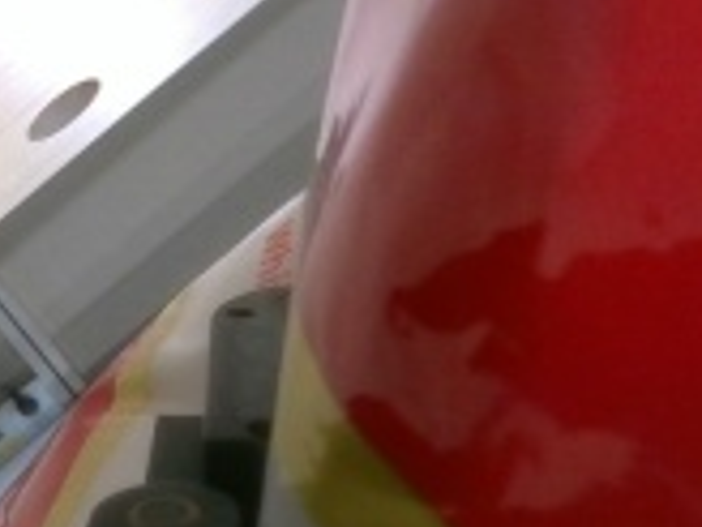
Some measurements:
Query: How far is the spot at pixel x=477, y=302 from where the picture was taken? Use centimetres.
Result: around 6.7 centimetres
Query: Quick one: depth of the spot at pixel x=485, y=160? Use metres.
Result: around 0.067 metres
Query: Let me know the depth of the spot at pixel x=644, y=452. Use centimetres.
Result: around 6.1 centimetres
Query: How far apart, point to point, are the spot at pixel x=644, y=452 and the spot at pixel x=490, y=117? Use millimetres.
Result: around 25 millimetres
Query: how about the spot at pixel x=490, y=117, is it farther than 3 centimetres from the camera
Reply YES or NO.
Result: YES
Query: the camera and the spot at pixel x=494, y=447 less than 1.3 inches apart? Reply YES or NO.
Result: NO
